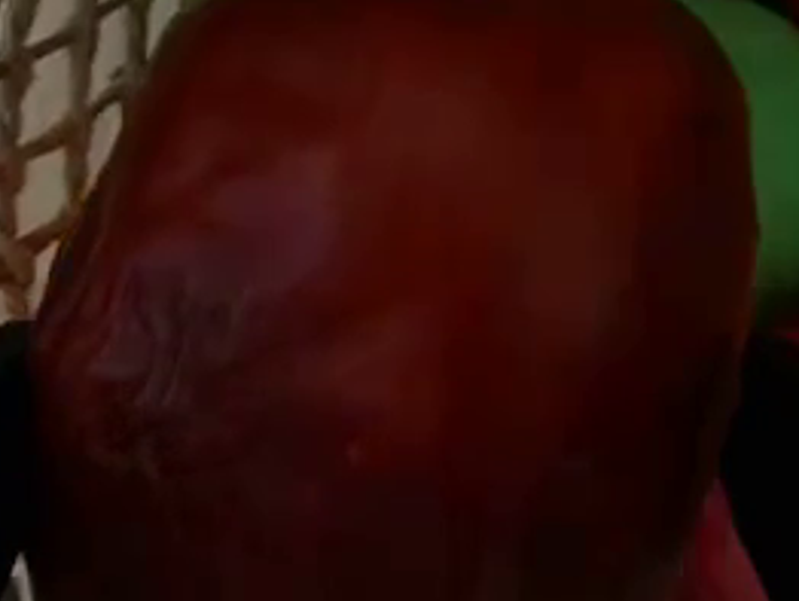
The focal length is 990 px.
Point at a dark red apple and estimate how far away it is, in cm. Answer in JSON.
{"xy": [401, 337], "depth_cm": 7.7}
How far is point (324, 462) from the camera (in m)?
0.079
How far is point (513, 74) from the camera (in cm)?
8.0
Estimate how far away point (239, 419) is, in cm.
8.1
